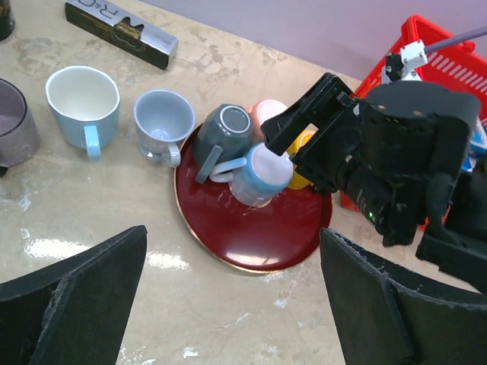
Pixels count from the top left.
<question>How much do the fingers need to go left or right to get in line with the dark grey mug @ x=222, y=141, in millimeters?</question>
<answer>About 28mm to the left, I think.</answer>
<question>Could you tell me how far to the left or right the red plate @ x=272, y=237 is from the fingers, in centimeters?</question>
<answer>Roughly 5.2cm to the right for the red plate @ x=272, y=237.</answer>
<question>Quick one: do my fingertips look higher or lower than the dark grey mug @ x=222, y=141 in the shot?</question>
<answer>The fingertips are lower in the shot.</answer>
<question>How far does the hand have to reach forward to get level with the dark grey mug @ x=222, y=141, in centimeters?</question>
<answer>25.7cm along the approach axis.</answer>
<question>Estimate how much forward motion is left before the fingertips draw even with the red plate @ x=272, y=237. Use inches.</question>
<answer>Estimated 7.8in.</answer>
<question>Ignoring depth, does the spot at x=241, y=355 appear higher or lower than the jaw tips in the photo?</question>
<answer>The spot at x=241, y=355 is lower in the photo.</answer>
